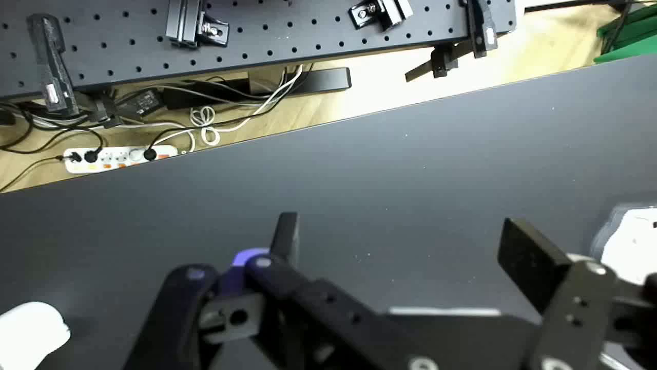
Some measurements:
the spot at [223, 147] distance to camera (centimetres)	52.8
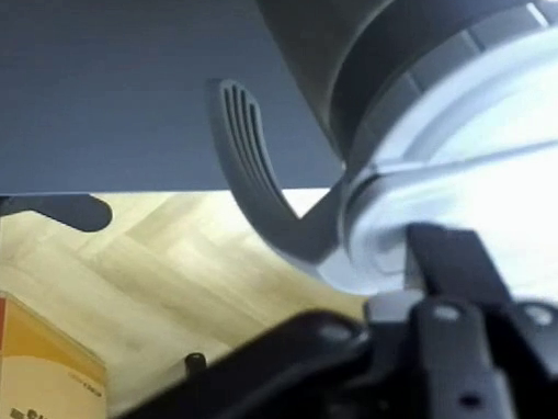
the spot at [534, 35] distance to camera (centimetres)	14.0
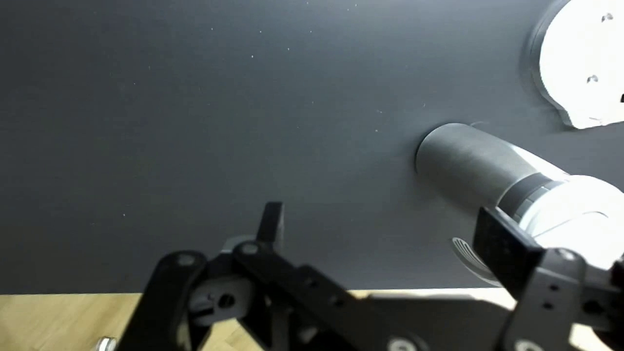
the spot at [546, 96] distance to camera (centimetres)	46.7
